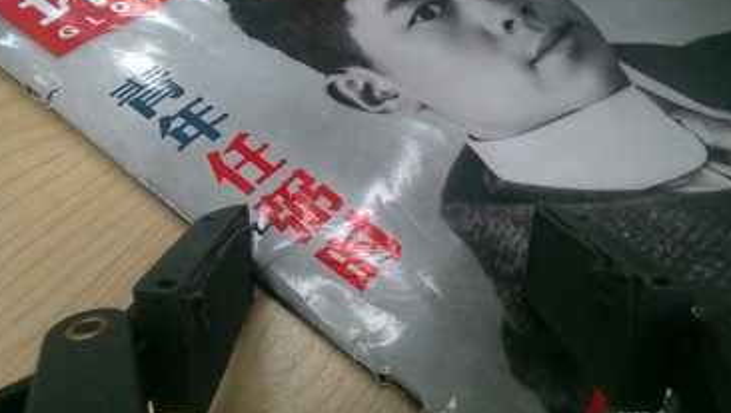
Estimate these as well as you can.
In terms of depth, which comes first from the camera: the magazine at x=402, y=140 or the surface at x=210, y=342?
The surface at x=210, y=342.
Say which is nearer to the lens: the surface at x=662, y=350 or the surface at x=16, y=198.
The surface at x=662, y=350.
Could you check if the table at x=12, y=188 is closer to the camera than 200 mm?
Yes.
Depth check: which is nearer the camera, the surface at x=376, y=392 or the surface at x=176, y=272?
The surface at x=176, y=272.
